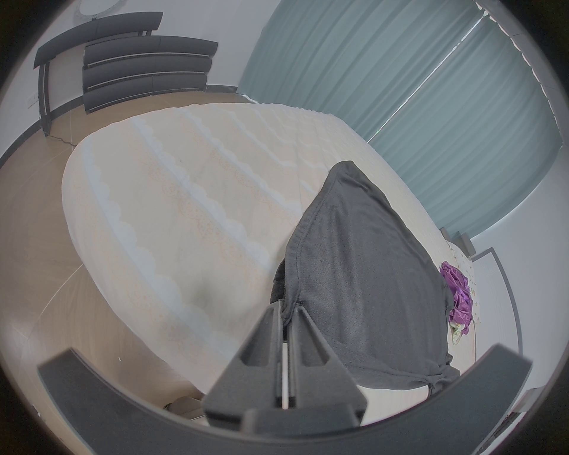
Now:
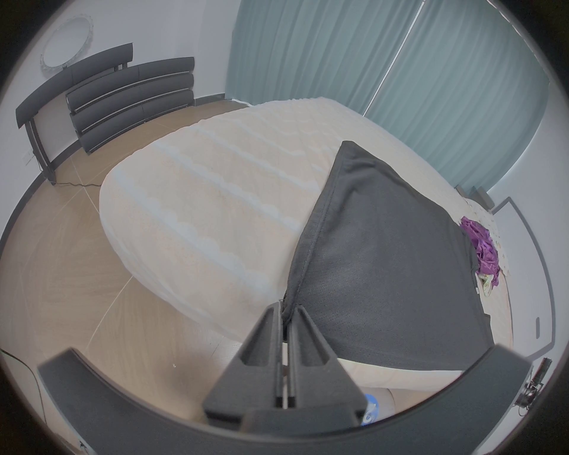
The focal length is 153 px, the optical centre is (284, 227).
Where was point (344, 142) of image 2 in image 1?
[342, 162]
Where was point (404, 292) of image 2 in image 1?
[372, 349]
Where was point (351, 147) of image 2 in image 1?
[349, 168]
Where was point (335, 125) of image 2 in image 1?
[337, 144]
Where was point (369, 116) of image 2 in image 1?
[373, 144]
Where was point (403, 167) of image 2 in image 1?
[396, 202]
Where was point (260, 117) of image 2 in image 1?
[259, 116]
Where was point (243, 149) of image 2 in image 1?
[227, 146]
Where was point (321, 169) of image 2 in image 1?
[310, 188]
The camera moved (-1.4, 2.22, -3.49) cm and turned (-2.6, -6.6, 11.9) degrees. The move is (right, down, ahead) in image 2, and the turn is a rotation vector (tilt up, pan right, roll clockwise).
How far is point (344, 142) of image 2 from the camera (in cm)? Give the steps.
Match in image 1: (342, 162)
Lens distortion: too large to triangulate
Depth by eye: about 33.6 cm
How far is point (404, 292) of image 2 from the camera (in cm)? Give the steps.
Match in image 1: (372, 349)
Lens distortion: too large to triangulate
Depth by eye: about 15.2 cm
